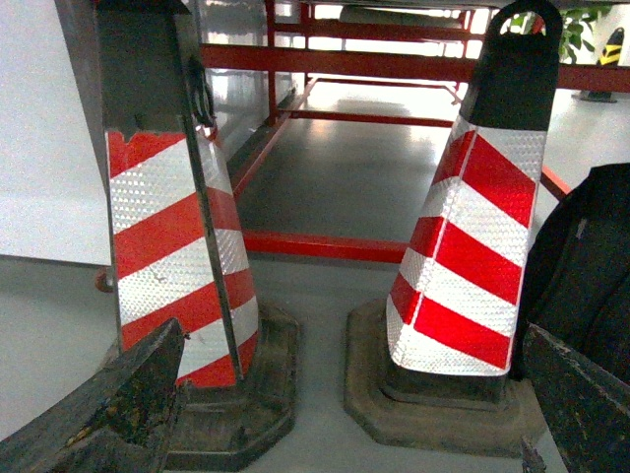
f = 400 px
Q1. Between the spot at pixel (211, 372) and the red-and-white striped traffic cone located at (172, 247), which is nearer the lens? Answer "missing" if you can't see it.
A1. The red-and-white striped traffic cone located at (172, 247), it seems.

Q2. How far from the camera would you say the spot at pixel (301, 420) is?
A2. It's about 71.4 cm away.

